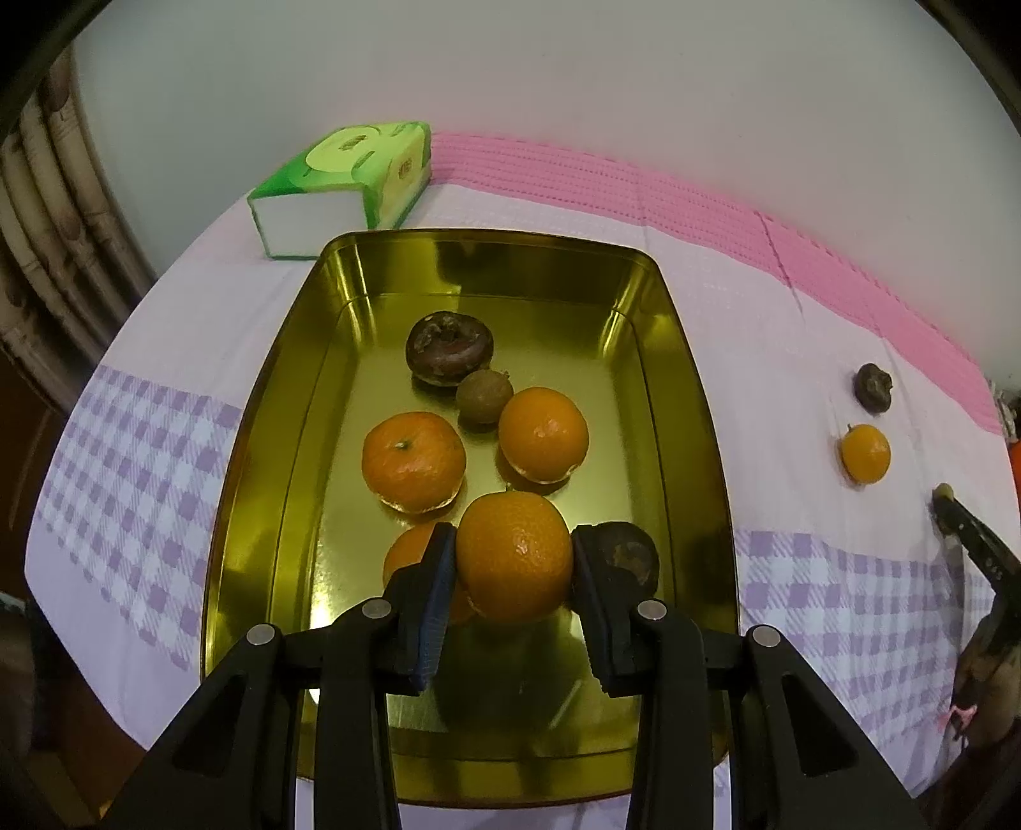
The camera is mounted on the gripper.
Tell me which of the gold tin tray and the dark fruit located at [448, 344] sits nearer to the lens. Reply in plain English.
=> The gold tin tray.
i need the depth for the green tissue box
Reply in plain English.
=> It's 19.2 centimeters away.
the orange located at [544, 433] how wide
Reply in plain English.
=> 3.8 centimeters, roughly.
I need the width of the dark fruit located at [448, 344]. Reply in plain English.
=> Around 4.2 centimeters across.
